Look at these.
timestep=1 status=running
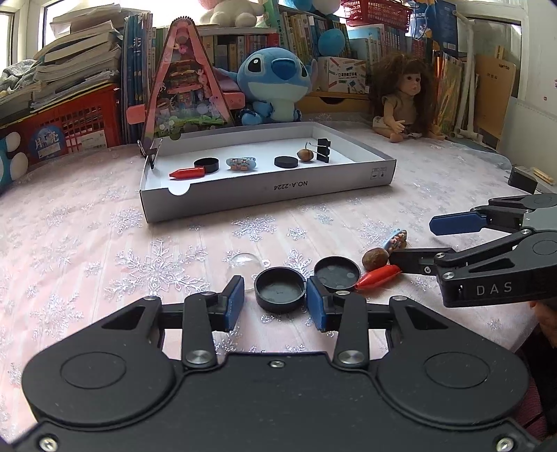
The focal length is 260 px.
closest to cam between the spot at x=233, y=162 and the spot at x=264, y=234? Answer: spot at x=264, y=234
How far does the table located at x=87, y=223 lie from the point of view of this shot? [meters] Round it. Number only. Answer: 0.23
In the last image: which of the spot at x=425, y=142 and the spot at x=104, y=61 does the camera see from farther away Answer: spot at x=425, y=142
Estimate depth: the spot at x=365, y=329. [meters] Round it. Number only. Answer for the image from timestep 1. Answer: 0.07
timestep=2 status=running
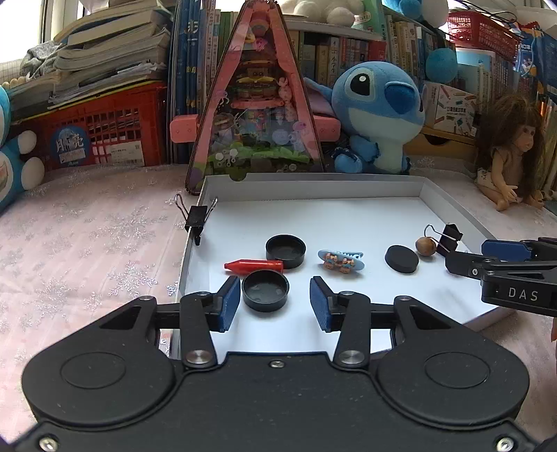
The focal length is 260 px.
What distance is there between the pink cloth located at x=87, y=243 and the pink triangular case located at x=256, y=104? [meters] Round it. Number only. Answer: 0.25
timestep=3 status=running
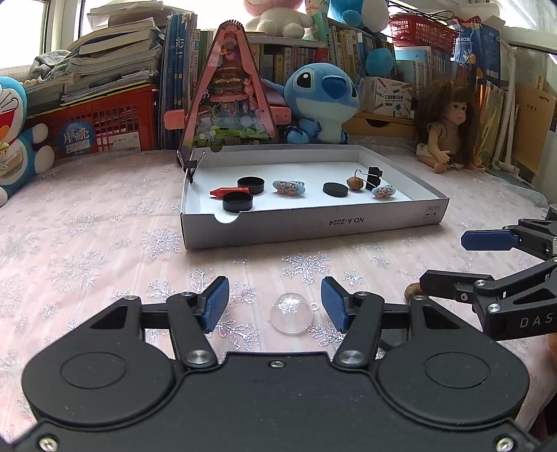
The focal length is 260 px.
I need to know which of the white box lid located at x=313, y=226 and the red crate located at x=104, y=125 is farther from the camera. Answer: red crate
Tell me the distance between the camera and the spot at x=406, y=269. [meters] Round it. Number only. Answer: 0.21
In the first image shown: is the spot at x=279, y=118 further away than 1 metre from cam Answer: No
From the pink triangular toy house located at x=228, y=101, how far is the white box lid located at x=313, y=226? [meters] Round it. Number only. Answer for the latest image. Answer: 0.29
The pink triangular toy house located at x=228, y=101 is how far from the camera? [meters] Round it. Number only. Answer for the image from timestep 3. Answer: 0.40
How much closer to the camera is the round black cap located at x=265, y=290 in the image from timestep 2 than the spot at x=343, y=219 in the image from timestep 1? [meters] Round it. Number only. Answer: 0.06
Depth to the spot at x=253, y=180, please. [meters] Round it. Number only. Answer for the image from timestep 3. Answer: 0.33
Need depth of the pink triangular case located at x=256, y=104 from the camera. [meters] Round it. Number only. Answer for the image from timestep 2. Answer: 0.29
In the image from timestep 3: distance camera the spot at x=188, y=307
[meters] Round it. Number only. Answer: 0.09
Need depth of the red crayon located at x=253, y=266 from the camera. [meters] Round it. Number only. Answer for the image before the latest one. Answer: 0.20
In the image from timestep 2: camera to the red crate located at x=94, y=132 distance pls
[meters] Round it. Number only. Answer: 0.33
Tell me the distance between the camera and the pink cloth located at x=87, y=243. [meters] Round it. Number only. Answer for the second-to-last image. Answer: 0.22
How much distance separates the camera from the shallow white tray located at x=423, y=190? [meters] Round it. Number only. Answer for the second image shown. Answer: 0.33
